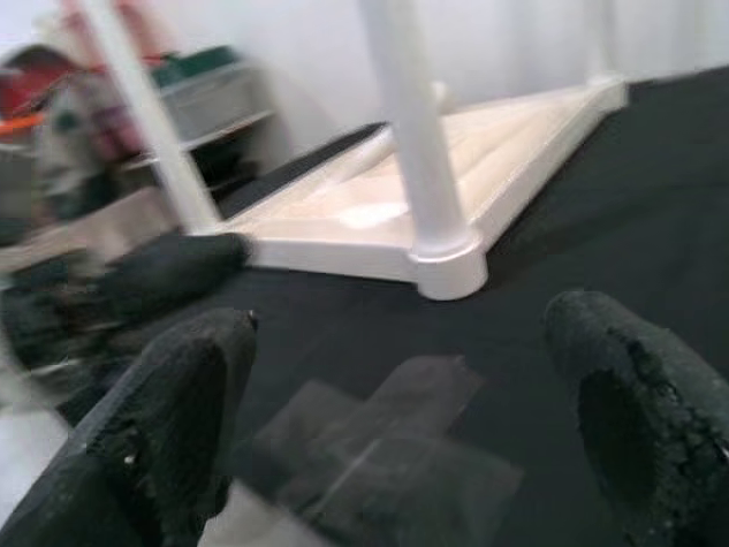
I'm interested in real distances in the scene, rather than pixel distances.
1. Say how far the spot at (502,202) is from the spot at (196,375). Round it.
13 inches
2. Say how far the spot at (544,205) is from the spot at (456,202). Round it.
4 inches
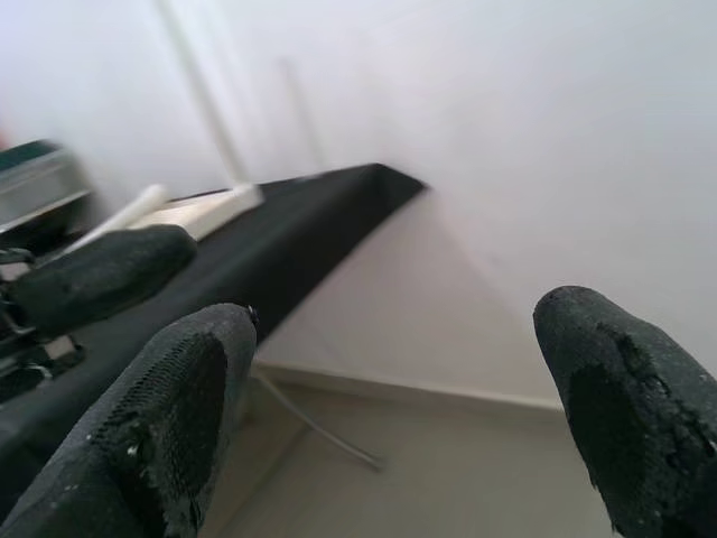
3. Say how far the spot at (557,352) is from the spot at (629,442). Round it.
1 inch
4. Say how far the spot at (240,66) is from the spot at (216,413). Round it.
34 inches
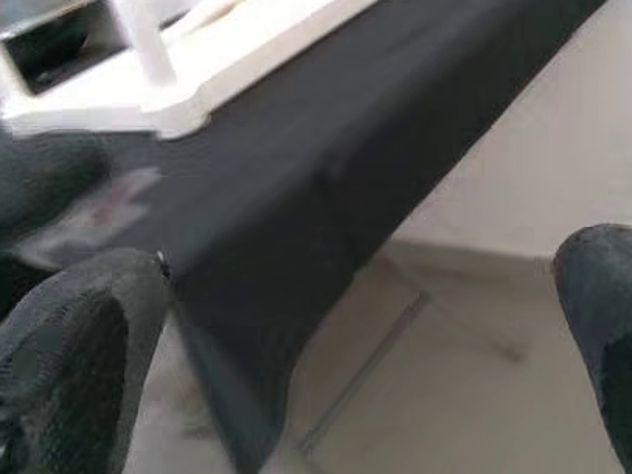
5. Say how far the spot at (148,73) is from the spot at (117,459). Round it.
23 inches
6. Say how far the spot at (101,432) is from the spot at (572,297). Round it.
3 inches
